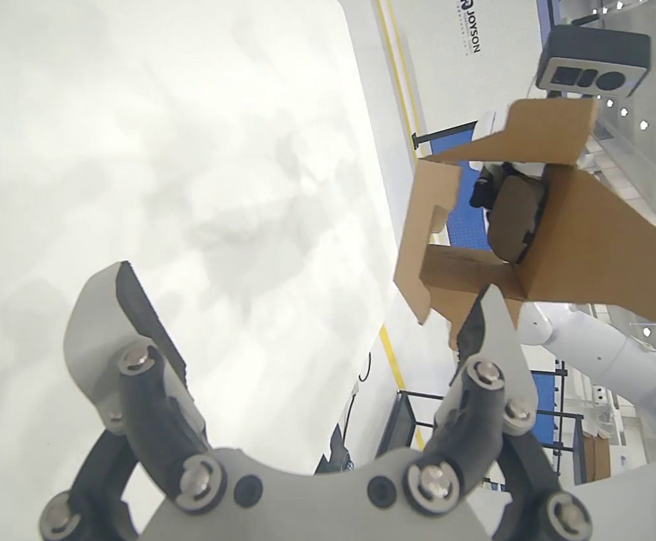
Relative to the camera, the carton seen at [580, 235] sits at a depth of 15 cm.
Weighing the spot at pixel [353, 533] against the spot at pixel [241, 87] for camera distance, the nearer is the spot at pixel [353, 533].
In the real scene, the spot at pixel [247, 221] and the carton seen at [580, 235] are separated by 28 cm, point to point.
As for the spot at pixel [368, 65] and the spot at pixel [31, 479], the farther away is the spot at pixel [368, 65].
